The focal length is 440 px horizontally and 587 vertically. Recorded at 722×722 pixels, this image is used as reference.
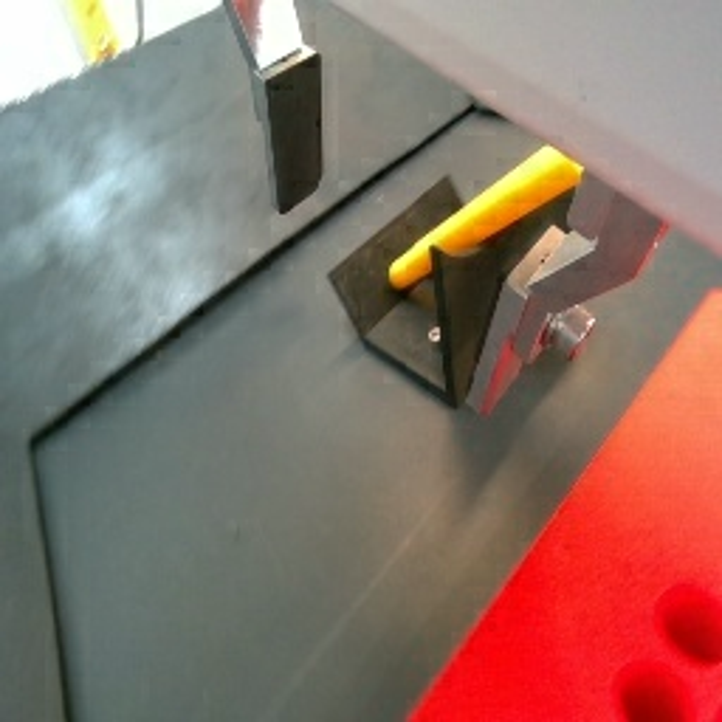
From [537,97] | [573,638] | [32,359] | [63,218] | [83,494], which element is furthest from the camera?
[63,218]

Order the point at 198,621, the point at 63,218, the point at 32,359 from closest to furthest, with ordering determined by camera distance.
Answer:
the point at 198,621 → the point at 32,359 → the point at 63,218

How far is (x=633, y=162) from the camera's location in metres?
0.060

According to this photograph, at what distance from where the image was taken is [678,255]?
0.274 m

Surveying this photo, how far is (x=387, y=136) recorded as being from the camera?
46.6cm

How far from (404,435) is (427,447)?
0.56 inches

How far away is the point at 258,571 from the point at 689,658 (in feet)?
0.550

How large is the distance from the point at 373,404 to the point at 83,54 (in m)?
0.439

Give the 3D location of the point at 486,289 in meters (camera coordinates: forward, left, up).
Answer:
(0.231, -0.070, 0.029)

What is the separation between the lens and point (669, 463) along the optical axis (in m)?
0.137

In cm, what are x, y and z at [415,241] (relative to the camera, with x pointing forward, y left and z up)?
(31.9, -4.6, 6.6)

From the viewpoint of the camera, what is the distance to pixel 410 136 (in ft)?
1.561

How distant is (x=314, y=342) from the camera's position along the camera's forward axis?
31.5cm

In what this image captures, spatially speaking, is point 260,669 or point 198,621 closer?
point 260,669

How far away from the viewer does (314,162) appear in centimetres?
16.3

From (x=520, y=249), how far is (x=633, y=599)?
0.157m

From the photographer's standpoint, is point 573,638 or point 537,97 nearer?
point 537,97

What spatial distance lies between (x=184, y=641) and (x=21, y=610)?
0.278 ft

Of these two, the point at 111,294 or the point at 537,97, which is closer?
the point at 537,97

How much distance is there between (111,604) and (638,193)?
0.836 feet

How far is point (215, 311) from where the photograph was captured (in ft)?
1.248

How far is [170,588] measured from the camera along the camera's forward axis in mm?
220

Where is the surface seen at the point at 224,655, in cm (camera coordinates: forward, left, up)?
(19.1, 5.6, -9.6)
